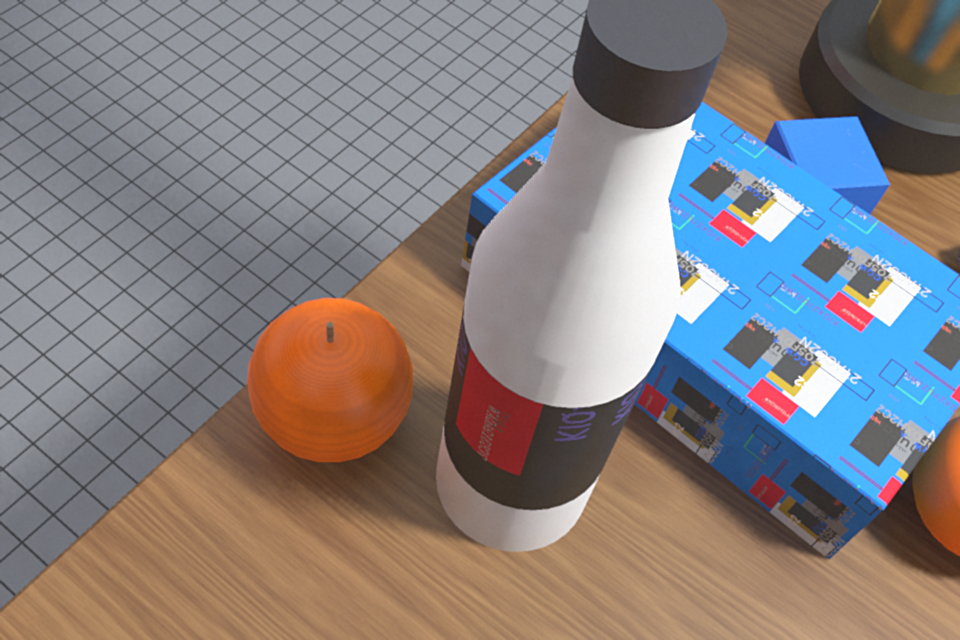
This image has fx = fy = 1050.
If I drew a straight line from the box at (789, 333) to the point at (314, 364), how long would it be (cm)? 18.0 centimetres
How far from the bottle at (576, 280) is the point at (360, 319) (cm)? 13.5 centimetres
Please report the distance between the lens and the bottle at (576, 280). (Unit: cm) 26.6 centimetres
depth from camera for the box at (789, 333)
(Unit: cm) 40.3 centimetres
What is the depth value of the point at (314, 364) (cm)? 36.8 centimetres
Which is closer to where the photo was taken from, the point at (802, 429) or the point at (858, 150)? The point at (802, 429)
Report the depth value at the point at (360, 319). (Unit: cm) 38.2 centimetres
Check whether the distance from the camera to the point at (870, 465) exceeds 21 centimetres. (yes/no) Yes
